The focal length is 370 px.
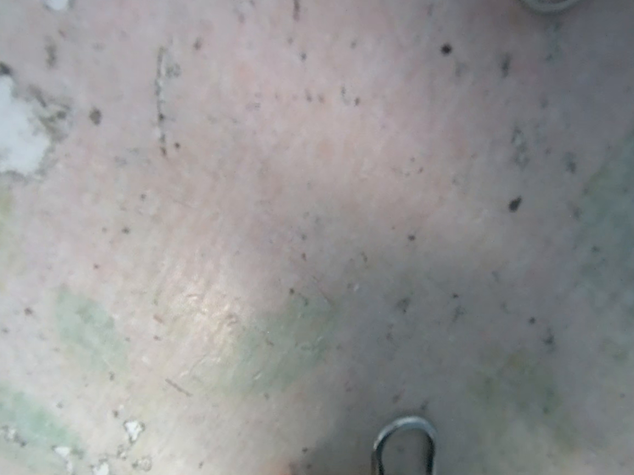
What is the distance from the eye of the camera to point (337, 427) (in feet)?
0.276

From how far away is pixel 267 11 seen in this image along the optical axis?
69 millimetres

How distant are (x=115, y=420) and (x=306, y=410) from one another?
0.046m

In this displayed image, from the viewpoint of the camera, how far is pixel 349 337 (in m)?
0.079

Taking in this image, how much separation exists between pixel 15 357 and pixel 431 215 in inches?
3.79

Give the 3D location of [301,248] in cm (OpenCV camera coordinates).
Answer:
(-0.3, 0.3, 7.6)

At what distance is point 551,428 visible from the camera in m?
0.080

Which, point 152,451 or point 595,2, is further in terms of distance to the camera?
point 152,451

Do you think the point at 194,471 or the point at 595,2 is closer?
the point at 595,2

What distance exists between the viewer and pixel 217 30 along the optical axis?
70 millimetres

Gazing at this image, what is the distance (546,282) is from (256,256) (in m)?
0.061

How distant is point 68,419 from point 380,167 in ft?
0.297

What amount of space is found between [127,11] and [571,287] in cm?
9.7

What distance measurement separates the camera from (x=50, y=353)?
0.281 ft

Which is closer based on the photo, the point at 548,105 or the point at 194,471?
the point at 548,105

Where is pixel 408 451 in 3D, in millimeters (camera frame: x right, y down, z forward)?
(23, 49, 84)

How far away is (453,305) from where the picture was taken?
0.249ft

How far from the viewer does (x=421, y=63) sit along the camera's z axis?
68 millimetres

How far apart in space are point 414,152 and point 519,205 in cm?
2.3

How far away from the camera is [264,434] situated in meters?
0.086

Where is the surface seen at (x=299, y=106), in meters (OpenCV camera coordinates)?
(-0.003, -0.022, 0.071)
